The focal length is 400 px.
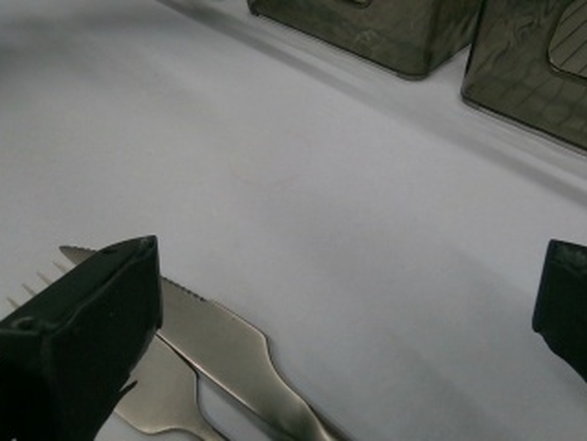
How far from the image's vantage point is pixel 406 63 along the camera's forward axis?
212 millimetres

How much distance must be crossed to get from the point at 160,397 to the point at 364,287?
7.4 cm

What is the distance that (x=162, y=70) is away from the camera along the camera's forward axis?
0.798 feet

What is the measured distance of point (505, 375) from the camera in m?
0.117

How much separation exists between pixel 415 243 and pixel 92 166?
0.504ft

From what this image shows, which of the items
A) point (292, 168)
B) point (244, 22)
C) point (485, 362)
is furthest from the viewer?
point (244, 22)

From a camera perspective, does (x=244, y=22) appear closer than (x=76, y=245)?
No

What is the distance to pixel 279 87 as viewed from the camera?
0.221 metres

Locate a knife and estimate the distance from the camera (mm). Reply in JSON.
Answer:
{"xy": [221, 340], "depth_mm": 130}

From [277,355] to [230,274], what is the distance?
1.42 inches

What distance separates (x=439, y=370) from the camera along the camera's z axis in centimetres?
12.0

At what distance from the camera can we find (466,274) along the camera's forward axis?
0.139 m

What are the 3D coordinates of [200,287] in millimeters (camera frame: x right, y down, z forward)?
(-34, 24, 146)

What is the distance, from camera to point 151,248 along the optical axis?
0.262ft

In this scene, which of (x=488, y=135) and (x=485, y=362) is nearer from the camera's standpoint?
(x=485, y=362)

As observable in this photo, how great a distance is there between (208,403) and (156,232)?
73mm

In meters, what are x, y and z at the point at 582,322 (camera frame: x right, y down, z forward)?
(0.057, 0.020, 0.076)

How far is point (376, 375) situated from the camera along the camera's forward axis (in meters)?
0.121
